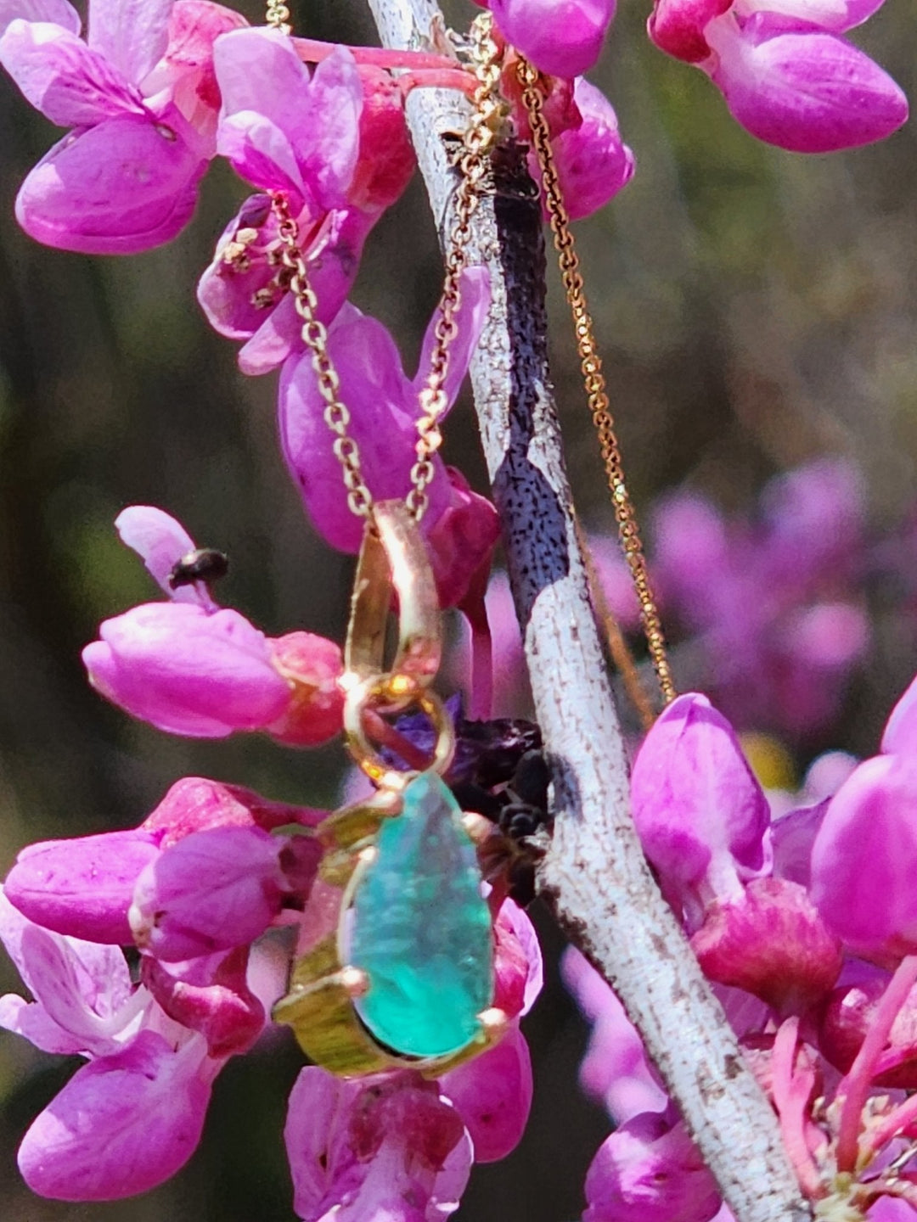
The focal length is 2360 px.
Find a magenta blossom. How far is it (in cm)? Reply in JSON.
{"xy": [386, 439], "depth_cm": 9.2}
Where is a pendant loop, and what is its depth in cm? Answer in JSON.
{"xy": [413, 647], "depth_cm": 8.6}
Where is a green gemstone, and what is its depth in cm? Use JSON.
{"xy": [423, 929], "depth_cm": 8.3}
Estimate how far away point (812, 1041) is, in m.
0.088
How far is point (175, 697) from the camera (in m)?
0.086
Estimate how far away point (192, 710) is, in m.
0.086
